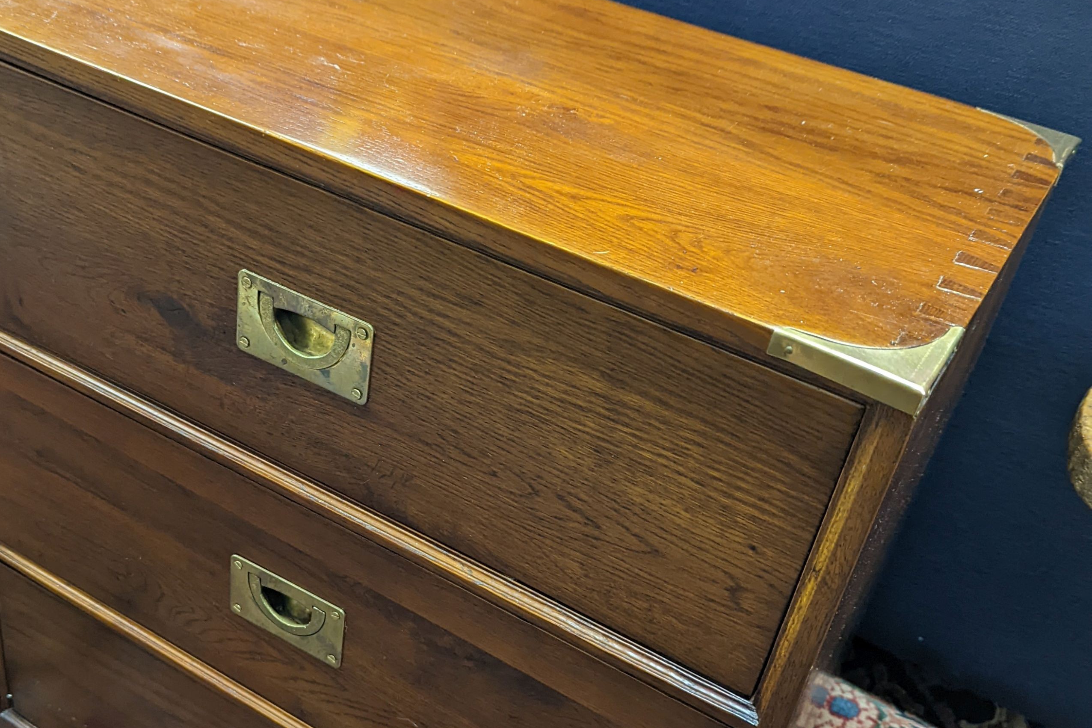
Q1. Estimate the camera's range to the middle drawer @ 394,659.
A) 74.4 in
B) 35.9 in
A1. B)

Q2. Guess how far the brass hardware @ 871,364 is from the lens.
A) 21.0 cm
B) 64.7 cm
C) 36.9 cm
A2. B)

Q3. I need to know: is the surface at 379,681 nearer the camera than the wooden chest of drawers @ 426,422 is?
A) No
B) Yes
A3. A)

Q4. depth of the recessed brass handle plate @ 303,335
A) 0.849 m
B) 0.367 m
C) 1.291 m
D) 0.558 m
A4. A)

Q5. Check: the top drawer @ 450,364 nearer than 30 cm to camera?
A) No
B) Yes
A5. A)

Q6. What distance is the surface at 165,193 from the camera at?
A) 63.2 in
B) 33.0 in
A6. B)

